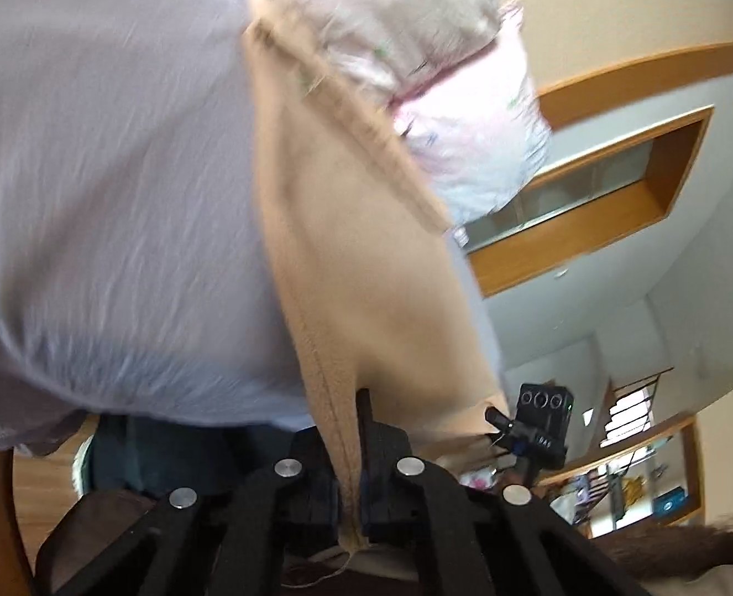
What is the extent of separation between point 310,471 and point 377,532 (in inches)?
0.91

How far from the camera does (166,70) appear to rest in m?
0.105

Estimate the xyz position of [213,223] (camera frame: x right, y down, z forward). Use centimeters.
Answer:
(-5.2, -2.6, 10.7)

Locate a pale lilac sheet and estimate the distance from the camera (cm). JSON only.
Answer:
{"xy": [74, 175], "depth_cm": 6.9}

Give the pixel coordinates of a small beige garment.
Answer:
(351, 264)

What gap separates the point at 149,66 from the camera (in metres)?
0.098

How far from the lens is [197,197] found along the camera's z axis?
10.5cm

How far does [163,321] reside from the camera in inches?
3.46

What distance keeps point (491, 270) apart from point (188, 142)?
6.917 ft

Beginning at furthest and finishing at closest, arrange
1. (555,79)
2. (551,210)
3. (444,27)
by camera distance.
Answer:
(551,210), (555,79), (444,27)

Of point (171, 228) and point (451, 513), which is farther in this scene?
point (171, 228)

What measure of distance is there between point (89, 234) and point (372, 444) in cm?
10.1

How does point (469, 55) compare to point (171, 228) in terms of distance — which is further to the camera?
point (469, 55)

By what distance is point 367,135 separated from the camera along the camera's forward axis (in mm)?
171

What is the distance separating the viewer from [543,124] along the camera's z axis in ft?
2.281

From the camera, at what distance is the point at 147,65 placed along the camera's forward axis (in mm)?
97

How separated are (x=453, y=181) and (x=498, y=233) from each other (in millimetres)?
1380

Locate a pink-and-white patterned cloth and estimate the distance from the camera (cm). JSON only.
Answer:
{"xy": [439, 66], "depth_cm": 49.9}

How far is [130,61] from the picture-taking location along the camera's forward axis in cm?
9.0

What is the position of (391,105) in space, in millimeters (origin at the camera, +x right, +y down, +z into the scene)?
(50, -357, 563)
